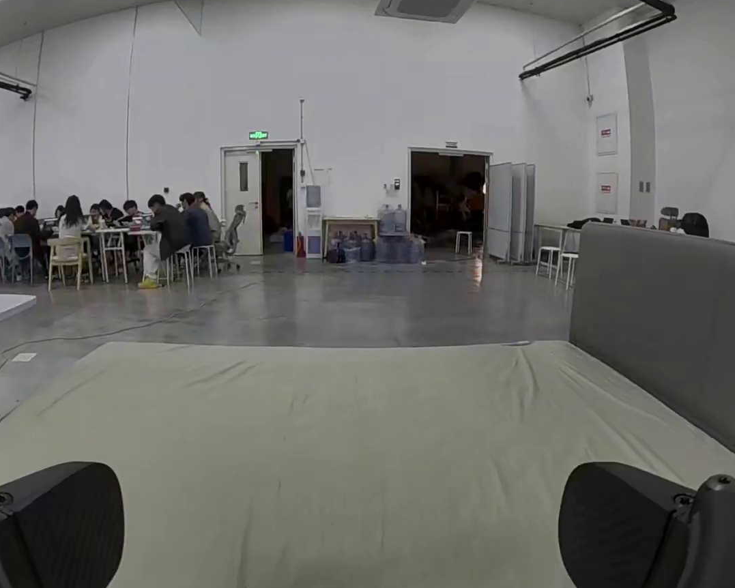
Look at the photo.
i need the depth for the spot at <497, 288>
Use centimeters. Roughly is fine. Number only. 494
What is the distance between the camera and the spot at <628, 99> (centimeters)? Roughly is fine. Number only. 574
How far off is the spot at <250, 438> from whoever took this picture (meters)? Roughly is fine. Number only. 0.88
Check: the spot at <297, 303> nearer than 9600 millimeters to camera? yep
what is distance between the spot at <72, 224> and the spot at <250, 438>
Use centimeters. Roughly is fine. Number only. 493
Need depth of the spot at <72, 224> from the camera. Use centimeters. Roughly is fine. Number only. 405
